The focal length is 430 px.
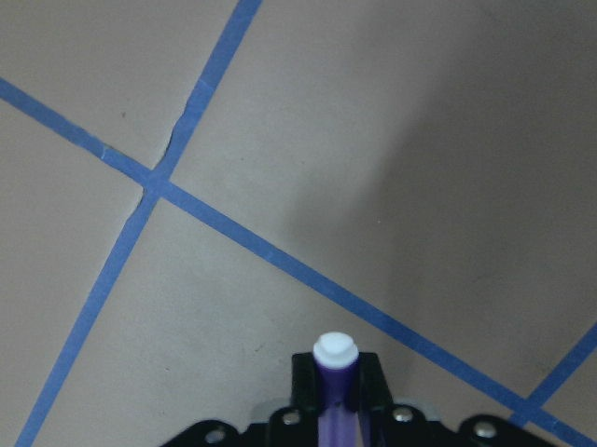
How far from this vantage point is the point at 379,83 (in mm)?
206

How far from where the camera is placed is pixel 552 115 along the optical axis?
0.202 meters

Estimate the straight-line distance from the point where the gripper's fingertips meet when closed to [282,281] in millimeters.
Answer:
86

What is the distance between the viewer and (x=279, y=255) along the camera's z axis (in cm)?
23.5

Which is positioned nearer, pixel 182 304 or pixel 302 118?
pixel 302 118

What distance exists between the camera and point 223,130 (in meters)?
0.220

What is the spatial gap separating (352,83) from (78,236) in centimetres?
17.0

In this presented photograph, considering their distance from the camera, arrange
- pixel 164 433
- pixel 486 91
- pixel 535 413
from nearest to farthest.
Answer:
pixel 486 91 → pixel 535 413 → pixel 164 433

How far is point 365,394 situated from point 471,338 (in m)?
0.133

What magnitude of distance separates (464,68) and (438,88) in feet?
0.046

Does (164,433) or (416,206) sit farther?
(164,433)

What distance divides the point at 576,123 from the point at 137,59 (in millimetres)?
213

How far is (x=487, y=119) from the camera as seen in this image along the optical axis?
0.206 metres

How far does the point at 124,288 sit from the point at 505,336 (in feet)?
0.702

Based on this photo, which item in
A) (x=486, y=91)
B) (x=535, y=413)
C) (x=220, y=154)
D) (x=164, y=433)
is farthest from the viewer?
(x=164, y=433)

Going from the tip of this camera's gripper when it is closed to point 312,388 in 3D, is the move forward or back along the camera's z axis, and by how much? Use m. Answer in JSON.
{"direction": "back", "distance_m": 0.032}

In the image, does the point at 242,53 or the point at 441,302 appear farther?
the point at 441,302

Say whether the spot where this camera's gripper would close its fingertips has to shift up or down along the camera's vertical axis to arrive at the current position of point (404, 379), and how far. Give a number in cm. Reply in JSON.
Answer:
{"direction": "down", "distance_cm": 3.1}

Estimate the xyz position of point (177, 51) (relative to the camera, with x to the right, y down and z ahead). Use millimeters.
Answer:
(-60, -85, 211)

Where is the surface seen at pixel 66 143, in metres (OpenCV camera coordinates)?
(-0.124, -0.043, 0.229)

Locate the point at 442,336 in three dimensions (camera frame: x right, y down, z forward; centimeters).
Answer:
(7.8, 6.1, 23.8)

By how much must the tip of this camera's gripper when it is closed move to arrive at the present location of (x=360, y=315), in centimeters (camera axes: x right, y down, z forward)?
(2.0, -0.8, 7.9)

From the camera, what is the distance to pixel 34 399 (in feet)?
0.907

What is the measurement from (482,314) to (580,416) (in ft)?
0.283

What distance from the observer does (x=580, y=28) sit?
0.192 meters

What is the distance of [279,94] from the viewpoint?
0.212 m

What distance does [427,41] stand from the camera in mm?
199
